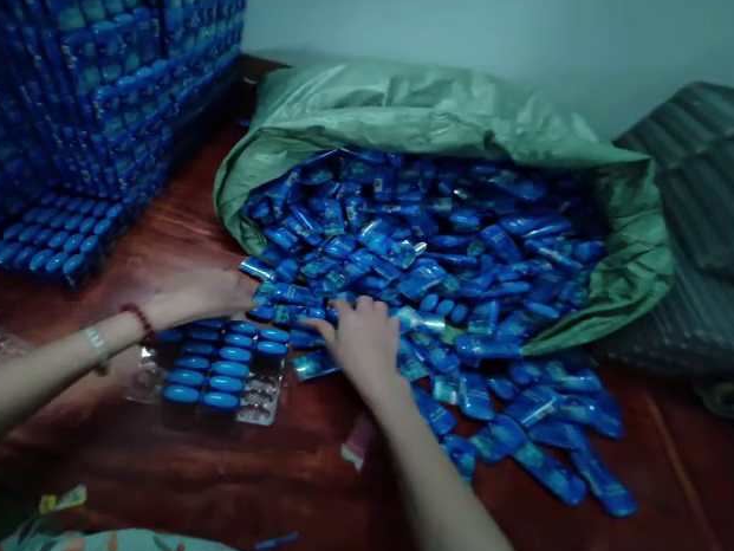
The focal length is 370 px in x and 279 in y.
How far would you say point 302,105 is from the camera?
19.31 inches

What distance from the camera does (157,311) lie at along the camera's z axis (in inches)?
12.10

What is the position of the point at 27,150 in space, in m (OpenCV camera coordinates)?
(-0.453, -0.216, 0.375)

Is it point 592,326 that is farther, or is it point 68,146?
point 592,326

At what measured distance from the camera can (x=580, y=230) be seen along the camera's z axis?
62.3cm

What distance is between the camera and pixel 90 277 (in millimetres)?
436

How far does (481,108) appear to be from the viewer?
55.9 cm

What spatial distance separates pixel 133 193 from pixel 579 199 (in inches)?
25.25

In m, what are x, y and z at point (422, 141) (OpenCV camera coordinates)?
(0.066, -0.216, 0.459)

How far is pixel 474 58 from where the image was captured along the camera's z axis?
699 millimetres

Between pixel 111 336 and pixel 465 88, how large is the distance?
0.639m

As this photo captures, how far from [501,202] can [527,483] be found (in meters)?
0.438

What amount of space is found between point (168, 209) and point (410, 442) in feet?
1.724

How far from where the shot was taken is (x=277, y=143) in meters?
0.434

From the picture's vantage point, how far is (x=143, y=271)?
0.485 metres

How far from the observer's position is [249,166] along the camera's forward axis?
0.452 metres

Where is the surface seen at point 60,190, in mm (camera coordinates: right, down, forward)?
(-452, -160, 443)

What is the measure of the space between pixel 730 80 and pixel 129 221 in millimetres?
1179

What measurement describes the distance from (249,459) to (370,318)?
9.09 inches
